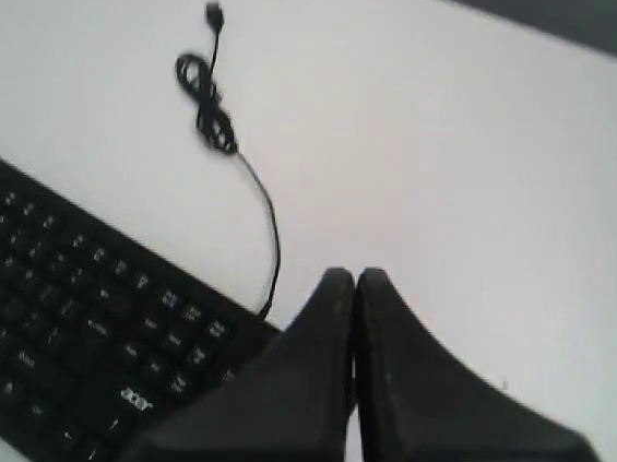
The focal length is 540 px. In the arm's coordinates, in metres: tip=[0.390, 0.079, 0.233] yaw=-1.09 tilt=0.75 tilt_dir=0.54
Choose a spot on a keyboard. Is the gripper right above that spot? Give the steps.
Keyboard: pixel (115, 338)
Where the gripper would land: (363, 385)
Gap right in the picture ≈ -0.159 m
Gap up in the picture ≈ 0.026 m
Picture right, in the arm's axes = (cos(yaw), sin(yaw)) = (cos(-1.09), sin(-1.09)) = (0.462, -0.887)
Picture up, in the arm's axes = (-sin(yaw), cos(yaw)) = (0.887, 0.462)
Move = gap right * picture right + gap up * picture up = -0.159 * (0.462, -0.887) + 0.026 * (0.887, 0.462) = (-0.050, 0.153) m
New position = tip + move = (0.390, 0.079) + (-0.050, 0.153) = (0.340, 0.232) m
Distance to move = sqrt((-0.050)^2 + 0.153^2) = 0.161 m
Lined up (within 0.02 m)? 0.161 >= 0.02, so no
